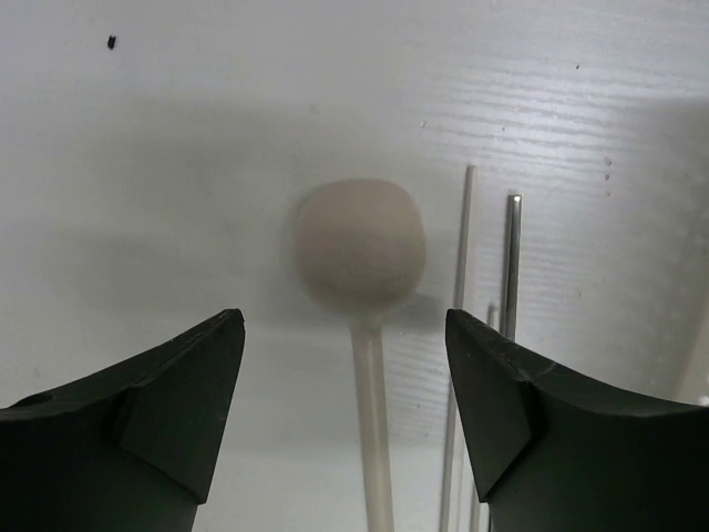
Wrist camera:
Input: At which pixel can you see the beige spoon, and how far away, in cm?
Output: (x=361, y=246), 15.4 centimetres
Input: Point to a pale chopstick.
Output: (x=466, y=255)
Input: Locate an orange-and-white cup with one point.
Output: This image doesn't seem to have an orange-and-white cup in it.
